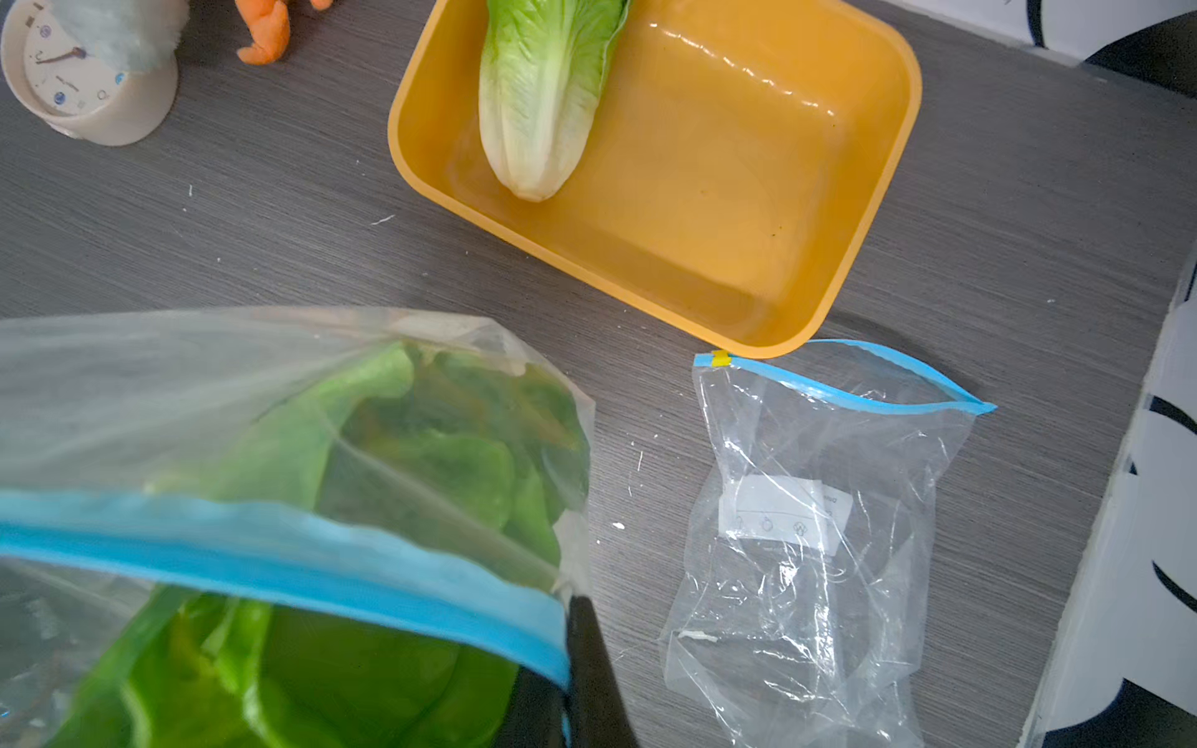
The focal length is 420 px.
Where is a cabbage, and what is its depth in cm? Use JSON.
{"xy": [550, 40], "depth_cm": 26.4}
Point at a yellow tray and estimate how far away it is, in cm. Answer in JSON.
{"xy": [712, 211], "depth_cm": 35.9}
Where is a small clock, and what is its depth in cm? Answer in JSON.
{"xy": [101, 105], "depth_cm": 36.2}
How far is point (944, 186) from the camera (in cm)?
36.1
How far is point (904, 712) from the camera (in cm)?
33.2
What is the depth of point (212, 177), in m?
0.39
